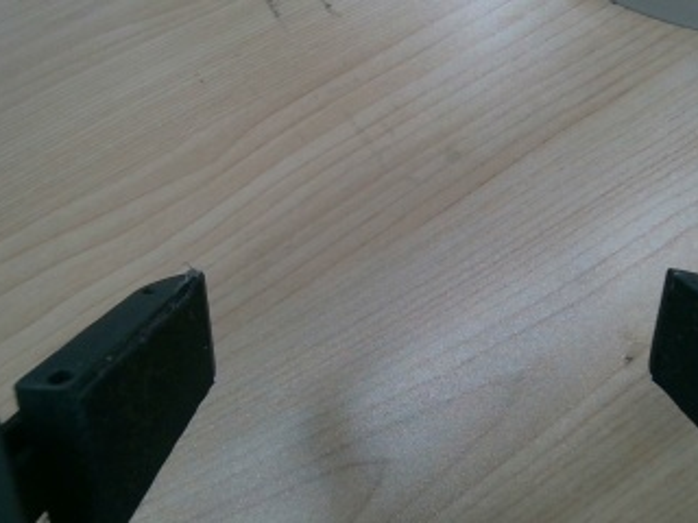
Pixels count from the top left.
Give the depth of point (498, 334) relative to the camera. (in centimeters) 13.0 centimeters.
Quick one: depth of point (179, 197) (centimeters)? 18.0 centimeters.
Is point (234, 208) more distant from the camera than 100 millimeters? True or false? True.
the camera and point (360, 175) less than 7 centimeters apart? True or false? False.
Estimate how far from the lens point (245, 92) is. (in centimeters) 19.7 centimeters.
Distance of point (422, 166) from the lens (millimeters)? 160 millimeters.
